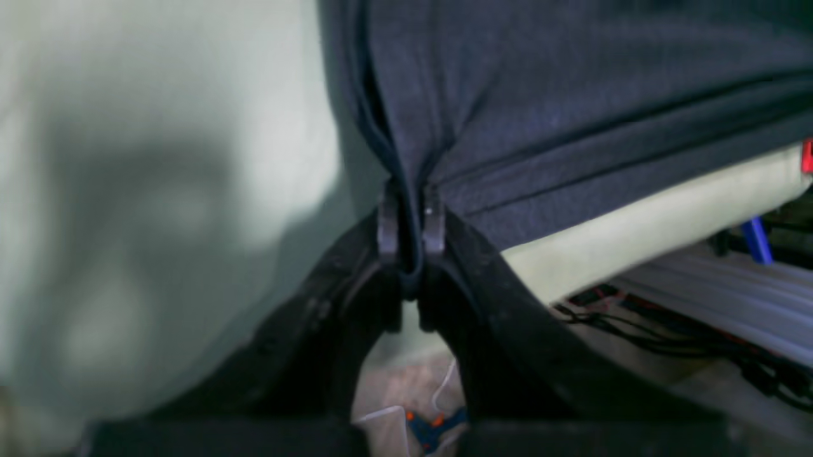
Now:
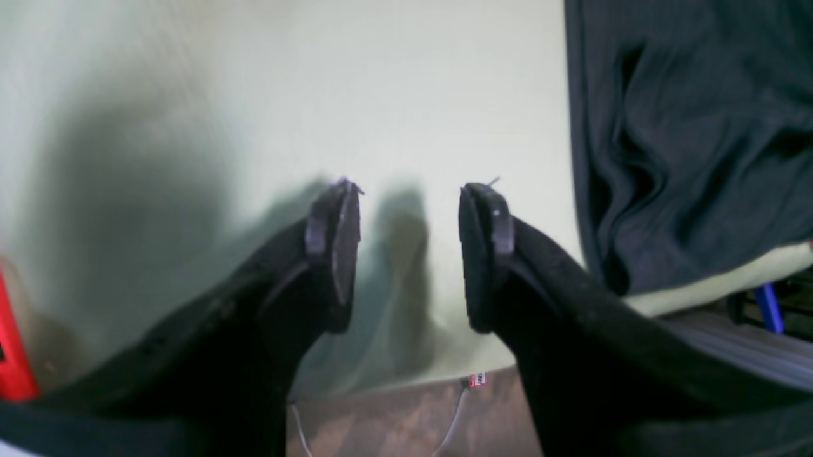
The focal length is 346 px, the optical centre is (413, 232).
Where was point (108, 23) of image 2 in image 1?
out of view
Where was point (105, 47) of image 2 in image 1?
out of view
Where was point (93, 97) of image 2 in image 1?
out of view
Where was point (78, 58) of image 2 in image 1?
out of view
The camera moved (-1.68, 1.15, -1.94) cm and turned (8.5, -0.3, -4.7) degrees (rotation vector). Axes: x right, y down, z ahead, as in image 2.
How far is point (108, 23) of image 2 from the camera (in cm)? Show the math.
Match in image 1: out of view, so can't triangulate
Estimated depth ≈ 11.4 cm
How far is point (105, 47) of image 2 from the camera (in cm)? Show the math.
Match in image 1: out of view, so can't triangulate
Estimated depth ≈ 11.5 cm
